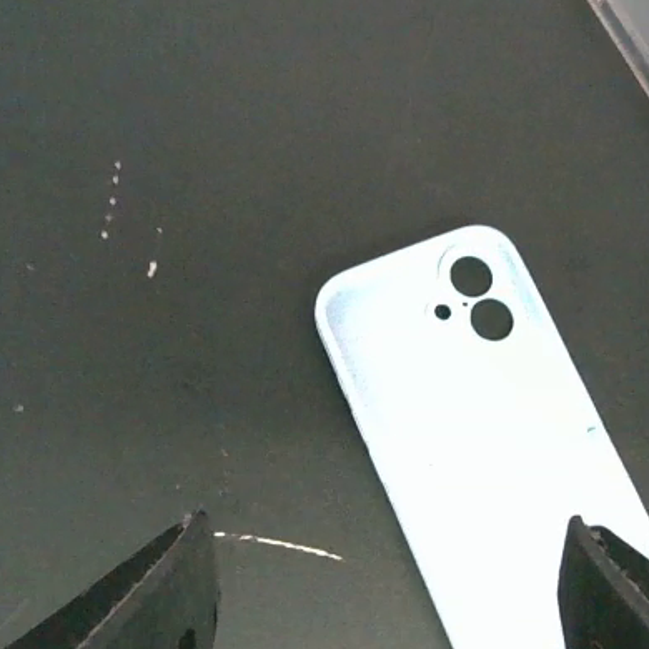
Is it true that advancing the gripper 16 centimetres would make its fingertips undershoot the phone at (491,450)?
nope

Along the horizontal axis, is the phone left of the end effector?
nope

